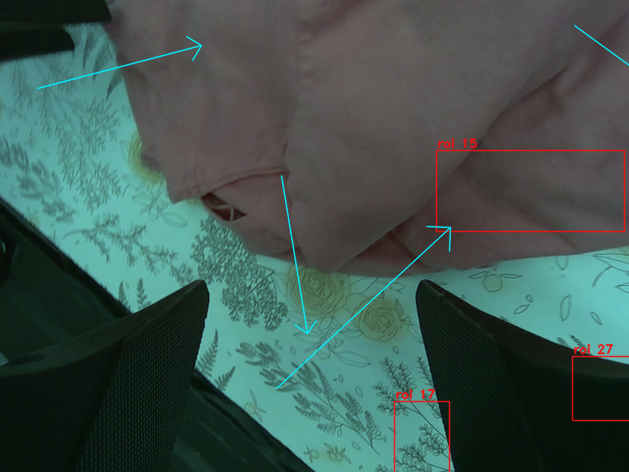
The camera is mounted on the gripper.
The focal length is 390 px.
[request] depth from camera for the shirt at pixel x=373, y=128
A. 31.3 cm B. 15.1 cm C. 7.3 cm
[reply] B. 15.1 cm
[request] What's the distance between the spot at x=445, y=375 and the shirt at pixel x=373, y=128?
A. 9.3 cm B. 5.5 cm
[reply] A. 9.3 cm
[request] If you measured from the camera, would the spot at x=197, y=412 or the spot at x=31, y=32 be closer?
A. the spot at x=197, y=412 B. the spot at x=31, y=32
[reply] B. the spot at x=31, y=32
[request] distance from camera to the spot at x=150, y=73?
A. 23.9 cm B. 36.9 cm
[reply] A. 23.9 cm
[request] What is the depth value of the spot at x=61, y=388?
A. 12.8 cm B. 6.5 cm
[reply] B. 6.5 cm
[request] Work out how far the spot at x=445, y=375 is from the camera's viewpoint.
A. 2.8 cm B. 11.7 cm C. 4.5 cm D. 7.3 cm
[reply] B. 11.7 cm
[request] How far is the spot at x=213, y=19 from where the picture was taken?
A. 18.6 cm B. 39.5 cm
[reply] A. 18.6 cm
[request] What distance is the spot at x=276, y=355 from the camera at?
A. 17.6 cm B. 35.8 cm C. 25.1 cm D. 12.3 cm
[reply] C. 25.1 cm
